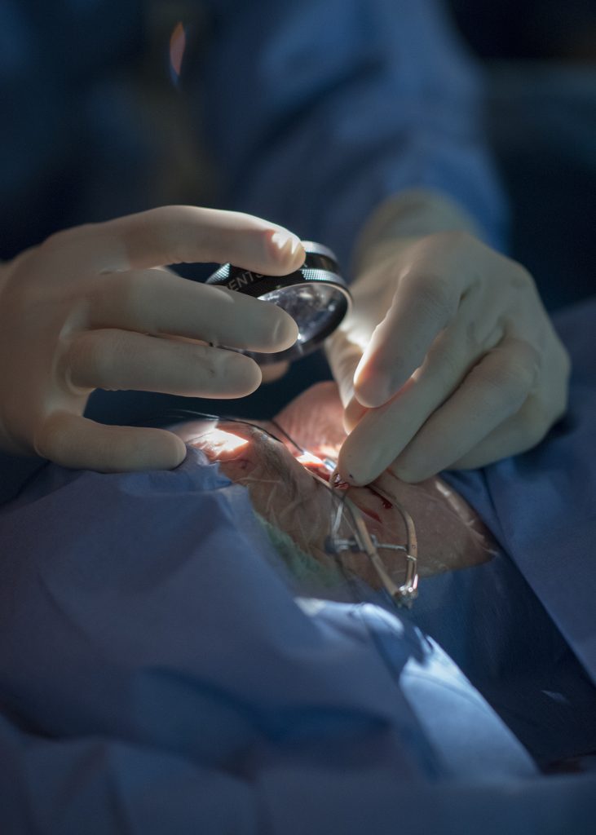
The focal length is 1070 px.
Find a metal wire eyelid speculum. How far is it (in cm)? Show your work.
Position in the image: (358, 525)
Endpoints: (179, 410), (417, 584)
Span in the image = √((417 − 179)² + (584 − 410)²) = 295 px
True span ≈ 8.6 cm
Depth = focal length × true span / span in the image = 1070 × 8.6 / 295 = 31.2 cm
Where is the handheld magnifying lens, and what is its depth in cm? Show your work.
Position in the image: (296, 299)
Endpoints: (206, 282), (350, 307)
Span in the image = √((350 − 206)² + (307 − 282)²) = 146 px
True span ≈ 5.0 cm
Depth = focal length × true span / span in the image = 1070 × 5.0 / 146 = 36.6 cm
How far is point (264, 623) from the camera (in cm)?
27.6
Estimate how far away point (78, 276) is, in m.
0.365
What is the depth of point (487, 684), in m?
0.324
